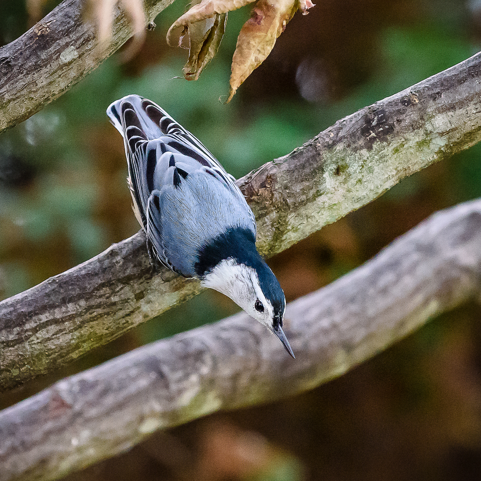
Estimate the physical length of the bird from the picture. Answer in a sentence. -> Based on the photo, the length of the bird is estimated at 5.3 inches.
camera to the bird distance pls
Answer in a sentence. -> The depth of the bird is 13.1 inches.
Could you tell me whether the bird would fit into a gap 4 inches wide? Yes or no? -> Yes
